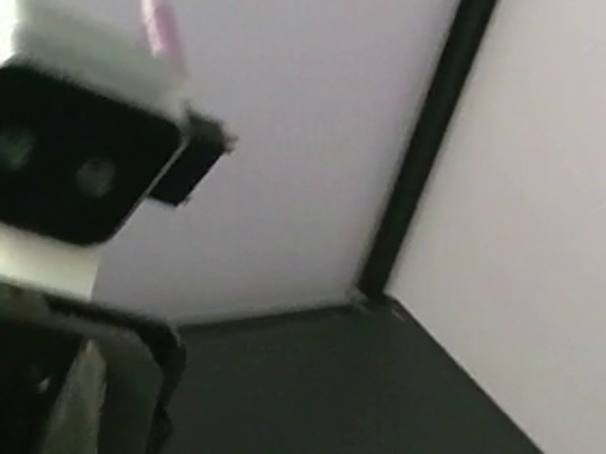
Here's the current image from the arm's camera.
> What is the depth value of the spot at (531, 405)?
Roughly 35.6 inches.
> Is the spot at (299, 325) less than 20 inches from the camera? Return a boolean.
False
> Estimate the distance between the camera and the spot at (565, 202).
Roughly 33.9 inches.
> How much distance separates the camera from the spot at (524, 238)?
Roughly 35.6 inches.
